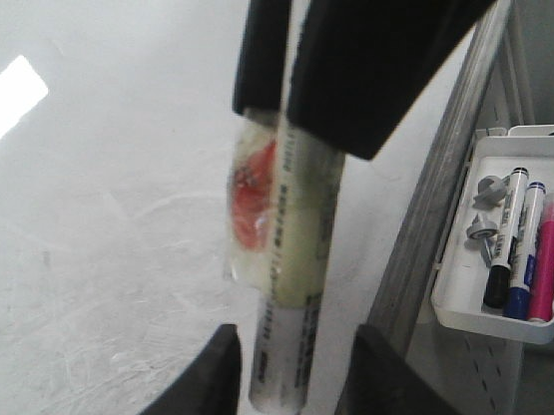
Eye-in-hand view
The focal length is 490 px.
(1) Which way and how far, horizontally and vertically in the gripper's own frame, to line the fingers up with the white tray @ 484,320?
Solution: 143 mm right, 126 mm down
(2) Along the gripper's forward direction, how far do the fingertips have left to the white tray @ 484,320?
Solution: Around 216 mm
